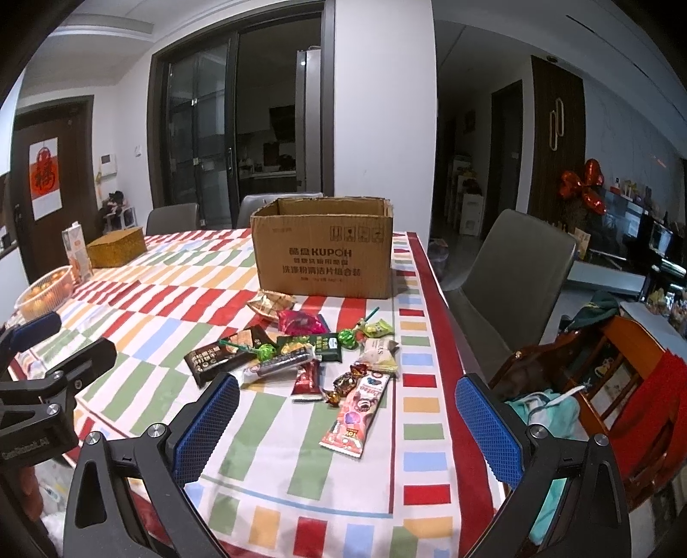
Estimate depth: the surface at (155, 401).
~24.4cm.
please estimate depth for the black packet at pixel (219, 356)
~30.7cm.
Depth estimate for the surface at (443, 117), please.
~348.6cm.
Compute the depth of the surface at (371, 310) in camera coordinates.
~43.0cm.
